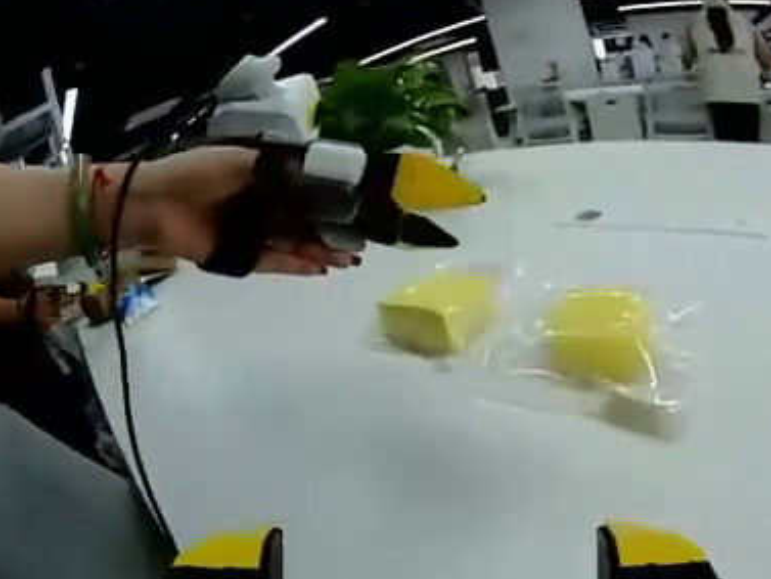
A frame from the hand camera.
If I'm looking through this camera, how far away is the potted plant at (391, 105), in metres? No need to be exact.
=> ~0.72 metres
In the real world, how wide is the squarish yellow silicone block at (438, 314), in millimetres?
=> ~103 millimetres
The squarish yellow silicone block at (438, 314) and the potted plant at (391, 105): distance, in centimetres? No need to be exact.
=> ~56 centimetres
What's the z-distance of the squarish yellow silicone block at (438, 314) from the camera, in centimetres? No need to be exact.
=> ~36 centimetres
